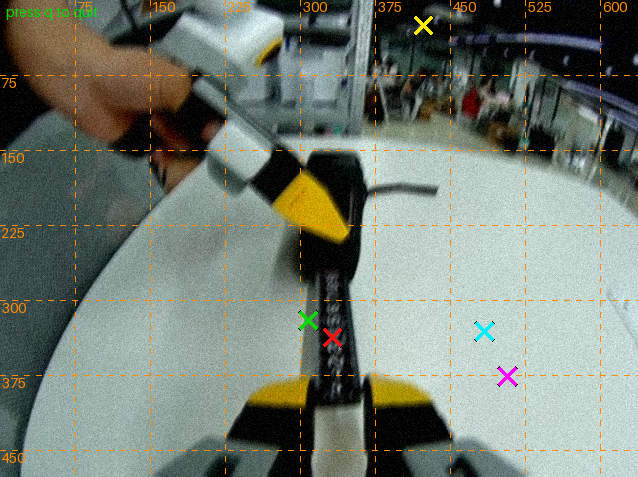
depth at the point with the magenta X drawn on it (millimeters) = 132
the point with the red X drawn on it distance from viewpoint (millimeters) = 139
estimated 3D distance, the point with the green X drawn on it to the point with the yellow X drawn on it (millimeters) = 6788
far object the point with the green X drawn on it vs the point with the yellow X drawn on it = point with the yellow X drawn on it
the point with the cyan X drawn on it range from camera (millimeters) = 165
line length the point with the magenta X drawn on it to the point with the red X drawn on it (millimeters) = 126
